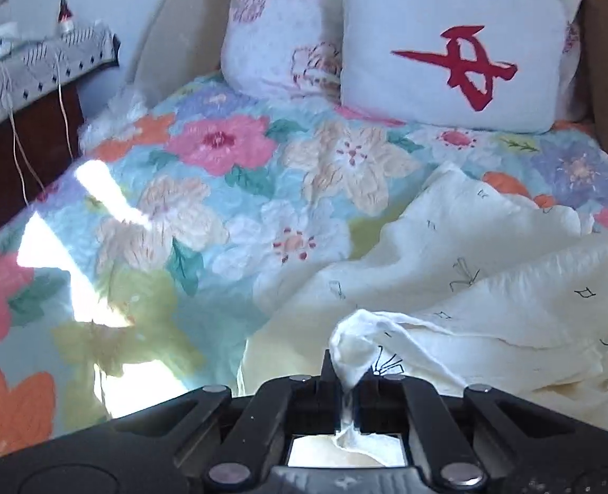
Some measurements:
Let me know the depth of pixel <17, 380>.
About 24.7 cm.
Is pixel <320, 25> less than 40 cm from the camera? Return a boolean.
False
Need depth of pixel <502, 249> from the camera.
About 33.7 cm.
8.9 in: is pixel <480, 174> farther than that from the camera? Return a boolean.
True
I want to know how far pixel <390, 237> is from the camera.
About 34.5 cm.
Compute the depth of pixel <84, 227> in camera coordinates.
About 39.3 cm.
